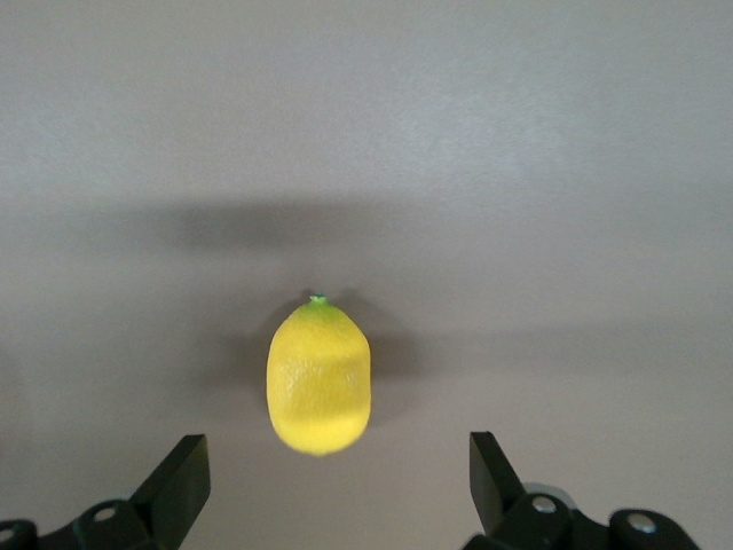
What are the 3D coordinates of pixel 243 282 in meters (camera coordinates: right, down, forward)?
(-0.077, 0.003, 0.273)

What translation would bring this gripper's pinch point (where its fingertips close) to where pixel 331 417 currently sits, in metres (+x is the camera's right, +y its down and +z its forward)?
(-0.009, 0.013, 0.065)

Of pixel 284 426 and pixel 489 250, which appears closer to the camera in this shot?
pixel 284 426

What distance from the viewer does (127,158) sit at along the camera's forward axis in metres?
0.257

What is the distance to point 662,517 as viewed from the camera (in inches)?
3.77

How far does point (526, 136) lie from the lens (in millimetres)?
252

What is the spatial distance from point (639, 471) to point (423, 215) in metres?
0.229

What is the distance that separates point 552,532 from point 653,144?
23.8 cm

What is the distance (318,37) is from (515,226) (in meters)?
0.155

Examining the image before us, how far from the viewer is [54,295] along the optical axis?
0.905 ft

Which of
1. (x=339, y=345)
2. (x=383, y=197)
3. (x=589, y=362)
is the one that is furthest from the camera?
(x=589, y=362)

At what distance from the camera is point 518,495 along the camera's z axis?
0.113 m

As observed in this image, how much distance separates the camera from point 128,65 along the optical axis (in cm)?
24.6

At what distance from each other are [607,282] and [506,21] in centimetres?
16.2

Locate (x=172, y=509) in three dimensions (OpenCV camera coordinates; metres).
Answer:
(-0.054, 0.064, 0.120)

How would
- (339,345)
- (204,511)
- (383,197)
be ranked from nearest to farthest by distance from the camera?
(339,345) → (383,197) → (204,511)

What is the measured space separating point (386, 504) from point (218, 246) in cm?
20.8

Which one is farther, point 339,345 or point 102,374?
point 102,374

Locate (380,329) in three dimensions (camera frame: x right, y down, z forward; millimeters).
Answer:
(7, 33, 278)

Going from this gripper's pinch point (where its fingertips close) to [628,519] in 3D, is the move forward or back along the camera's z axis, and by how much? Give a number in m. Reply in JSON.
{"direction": "back", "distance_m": 0.067}

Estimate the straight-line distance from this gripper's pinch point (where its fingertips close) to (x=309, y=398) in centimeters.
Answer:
6.4

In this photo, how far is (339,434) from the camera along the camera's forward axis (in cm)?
23.3

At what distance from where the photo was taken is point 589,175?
0.256m

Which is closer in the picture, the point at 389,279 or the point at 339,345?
the point at 339,345

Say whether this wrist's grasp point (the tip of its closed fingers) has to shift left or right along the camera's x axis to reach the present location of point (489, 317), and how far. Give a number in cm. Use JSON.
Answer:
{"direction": "right", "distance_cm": 8.6}

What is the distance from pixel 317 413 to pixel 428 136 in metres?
0.163

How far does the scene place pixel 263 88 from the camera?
248mm
